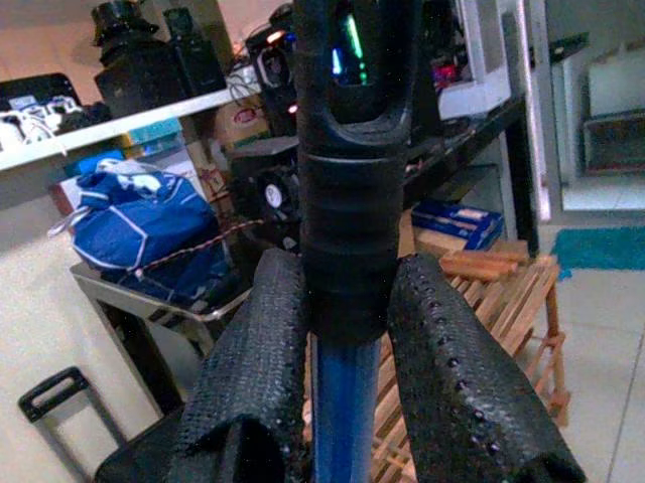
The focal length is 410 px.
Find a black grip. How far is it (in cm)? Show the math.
Location: (34, 412)
Opposite edges: (44, 380), (60, 404)
Size in pixels = sqrt((60 - 44)**2 + (404 - 380)**2) = 29 px
Physical size ~ 7.7 cm
Distance from the camera = focal length * physical size / size in pixels = 410 * 7.7 / 29 = 108.9 cm
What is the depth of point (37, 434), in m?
1.052
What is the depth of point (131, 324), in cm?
117.8
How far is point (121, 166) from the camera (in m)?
0.938
